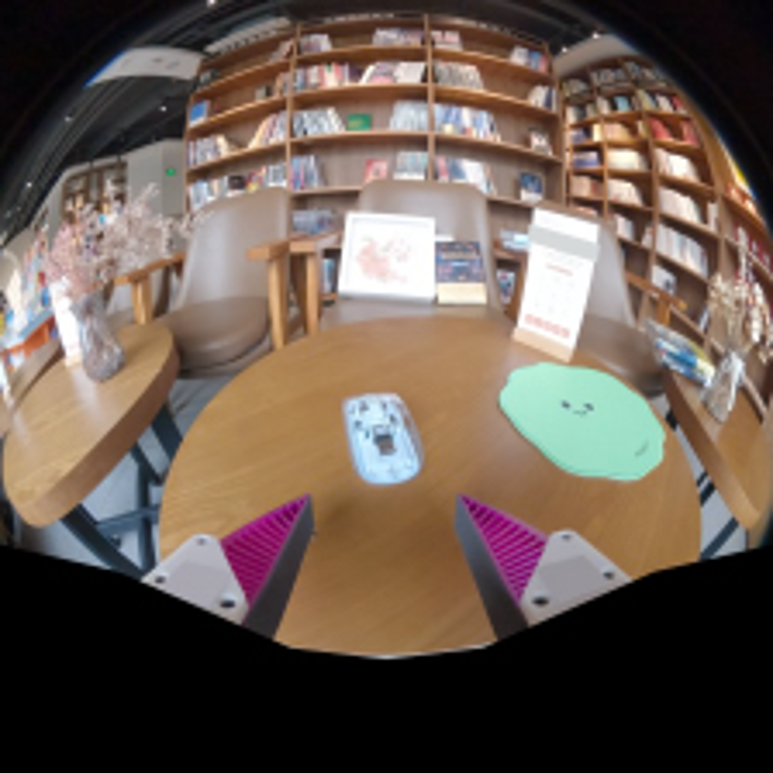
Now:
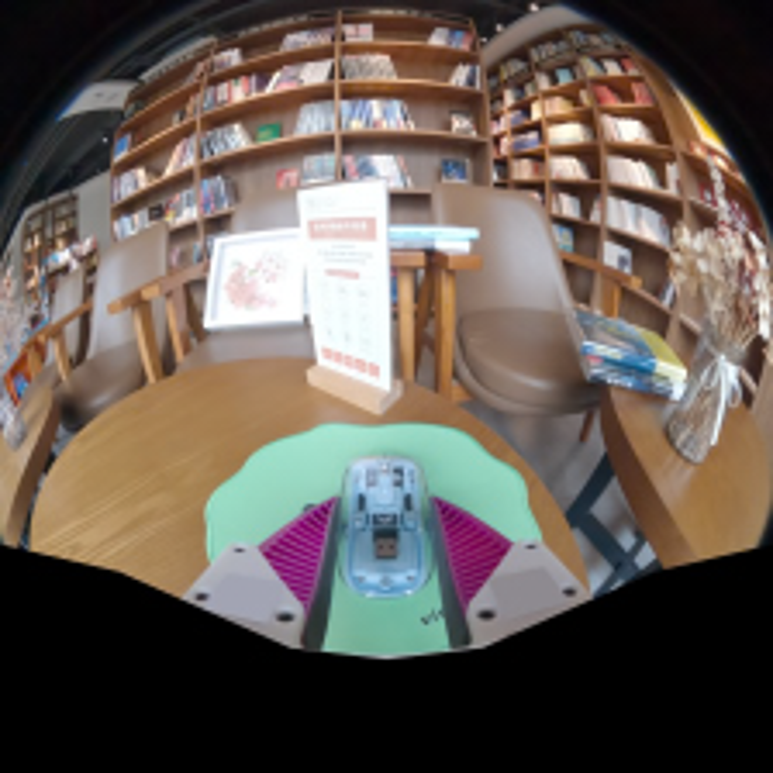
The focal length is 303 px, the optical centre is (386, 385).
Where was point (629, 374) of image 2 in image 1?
[682, 365]
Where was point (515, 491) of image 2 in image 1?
[644, 407]
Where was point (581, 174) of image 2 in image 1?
[636, 199]
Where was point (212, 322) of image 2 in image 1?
[345, 287]
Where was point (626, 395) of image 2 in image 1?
[680, 377]
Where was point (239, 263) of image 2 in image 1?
[370, 239]
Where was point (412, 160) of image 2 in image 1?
[494, 169]
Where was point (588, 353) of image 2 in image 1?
[659, 347]
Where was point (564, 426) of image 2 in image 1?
hidden
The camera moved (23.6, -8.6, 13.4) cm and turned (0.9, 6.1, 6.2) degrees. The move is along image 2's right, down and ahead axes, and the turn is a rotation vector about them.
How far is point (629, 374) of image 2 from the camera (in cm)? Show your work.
Match in image 1: (682, 365)
Lens distortion: too large to triangulate
Depth ≈ 32.8 cm
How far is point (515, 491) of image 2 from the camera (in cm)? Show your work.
Match in image 1: (644, 407)
Lens distortion: too large to triangulate
Depth ≈ 21.5 cm
